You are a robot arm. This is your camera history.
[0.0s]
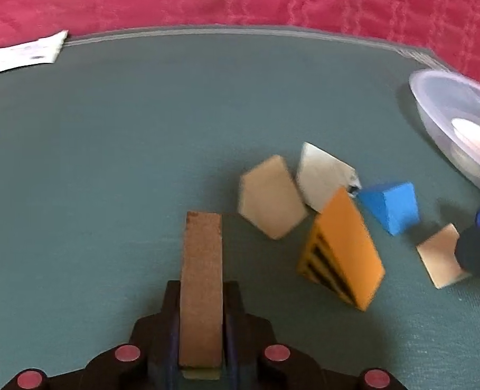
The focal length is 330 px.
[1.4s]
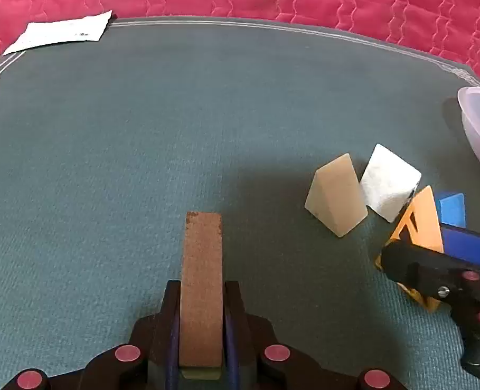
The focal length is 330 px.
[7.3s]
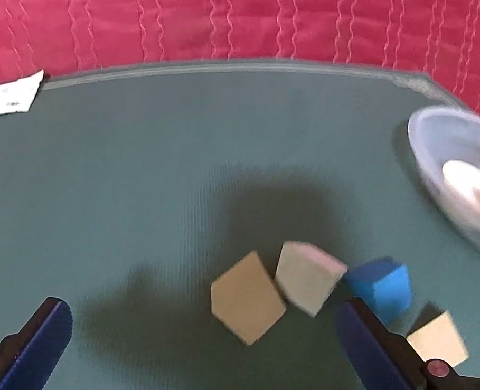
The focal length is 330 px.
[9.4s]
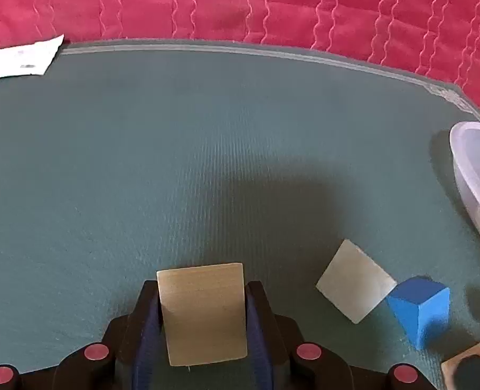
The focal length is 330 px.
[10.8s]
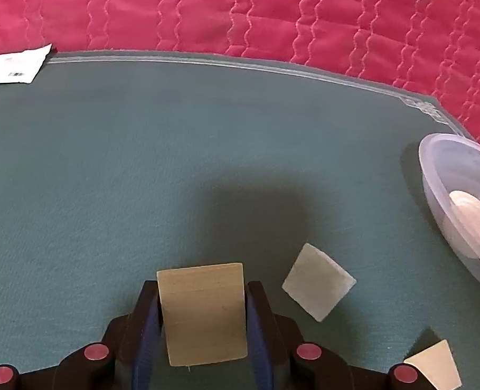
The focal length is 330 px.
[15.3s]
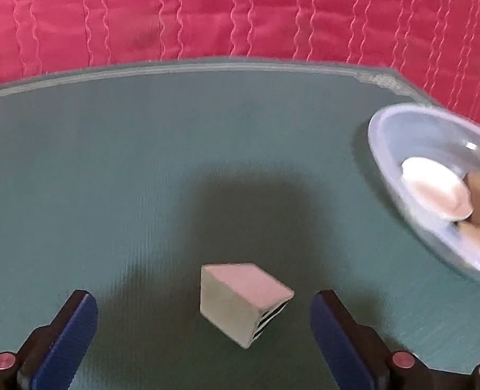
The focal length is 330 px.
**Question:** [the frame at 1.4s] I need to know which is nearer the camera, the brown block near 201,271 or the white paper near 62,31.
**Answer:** the brown block

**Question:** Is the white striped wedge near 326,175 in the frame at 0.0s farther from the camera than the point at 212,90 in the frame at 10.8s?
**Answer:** no

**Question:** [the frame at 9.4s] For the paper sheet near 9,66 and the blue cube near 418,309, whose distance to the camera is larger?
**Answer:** the paper sheet

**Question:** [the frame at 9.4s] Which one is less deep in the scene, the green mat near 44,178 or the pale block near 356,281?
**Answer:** the pale block

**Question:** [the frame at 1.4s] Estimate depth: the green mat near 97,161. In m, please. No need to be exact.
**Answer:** 0.19 metres

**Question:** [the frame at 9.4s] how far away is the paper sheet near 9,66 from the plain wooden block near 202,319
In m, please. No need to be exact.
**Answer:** 0.39 metres

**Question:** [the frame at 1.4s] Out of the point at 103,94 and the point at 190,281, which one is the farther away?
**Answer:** the point at 103,94

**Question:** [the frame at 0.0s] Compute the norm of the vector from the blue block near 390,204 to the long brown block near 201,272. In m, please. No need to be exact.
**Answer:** 0.13 metres

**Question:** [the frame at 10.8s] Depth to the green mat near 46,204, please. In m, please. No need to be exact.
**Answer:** 0.18 metres

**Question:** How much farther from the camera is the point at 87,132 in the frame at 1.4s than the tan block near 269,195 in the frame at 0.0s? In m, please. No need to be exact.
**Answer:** 0.05 metres

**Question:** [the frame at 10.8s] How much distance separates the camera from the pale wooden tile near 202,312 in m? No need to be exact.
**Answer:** 0.11 metres

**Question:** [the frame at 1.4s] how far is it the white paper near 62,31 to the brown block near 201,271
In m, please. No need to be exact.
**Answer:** 0.43 metres

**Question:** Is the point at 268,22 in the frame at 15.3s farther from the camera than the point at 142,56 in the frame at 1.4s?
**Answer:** yes

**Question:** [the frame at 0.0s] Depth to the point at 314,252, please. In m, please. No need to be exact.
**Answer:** 0.14 metres

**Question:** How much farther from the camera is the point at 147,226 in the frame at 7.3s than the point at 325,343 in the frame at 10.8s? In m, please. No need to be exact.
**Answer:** 0.05 metres

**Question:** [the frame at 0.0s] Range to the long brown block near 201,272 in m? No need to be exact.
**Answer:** 0.11 metres

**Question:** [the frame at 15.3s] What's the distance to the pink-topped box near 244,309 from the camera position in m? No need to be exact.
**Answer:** 0.12 metres

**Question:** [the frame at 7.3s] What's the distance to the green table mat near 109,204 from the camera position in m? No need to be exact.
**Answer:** 0.22 metres

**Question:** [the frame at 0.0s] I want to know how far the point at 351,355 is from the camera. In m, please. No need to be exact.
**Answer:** 0.13 metres

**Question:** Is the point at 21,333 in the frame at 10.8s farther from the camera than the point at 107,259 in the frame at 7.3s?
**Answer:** no

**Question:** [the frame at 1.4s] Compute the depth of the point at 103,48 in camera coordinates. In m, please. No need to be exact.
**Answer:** 0.33 metres

